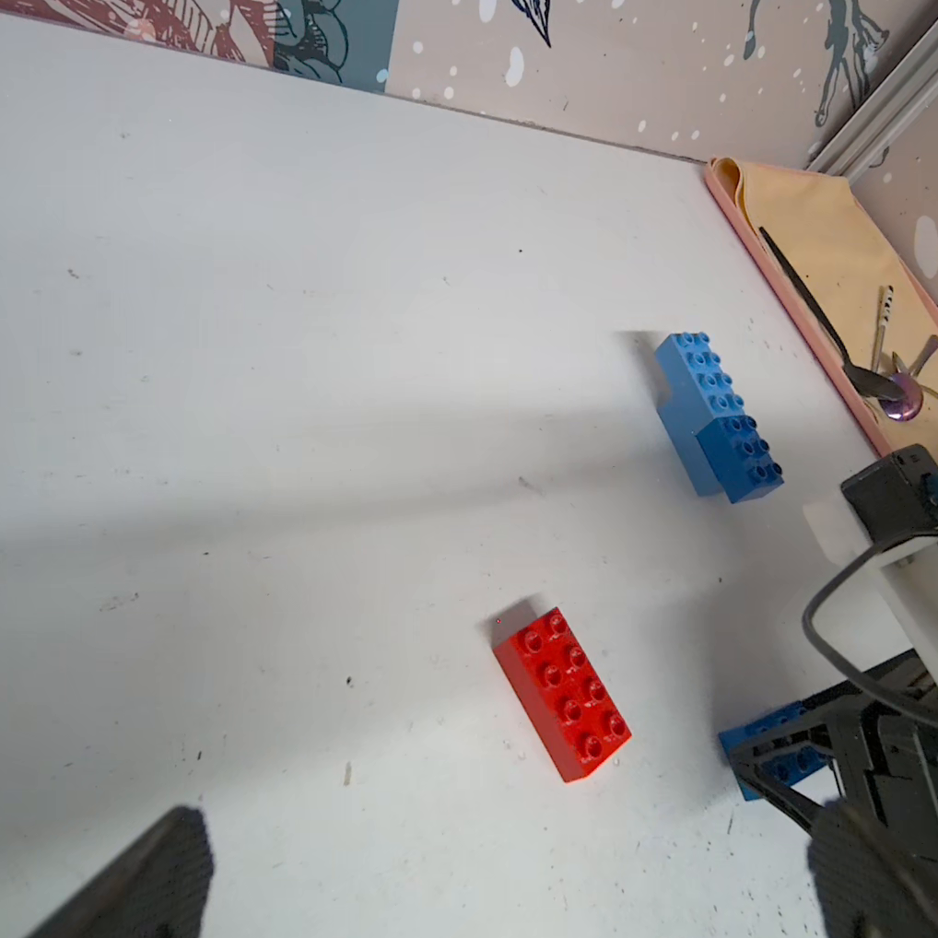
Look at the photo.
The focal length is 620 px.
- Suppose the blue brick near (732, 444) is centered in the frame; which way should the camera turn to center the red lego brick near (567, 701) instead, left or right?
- left
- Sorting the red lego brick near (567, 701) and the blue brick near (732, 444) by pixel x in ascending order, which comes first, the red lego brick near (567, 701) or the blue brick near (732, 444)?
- the red lego brick
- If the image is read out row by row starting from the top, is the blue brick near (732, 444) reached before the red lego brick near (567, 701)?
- yes
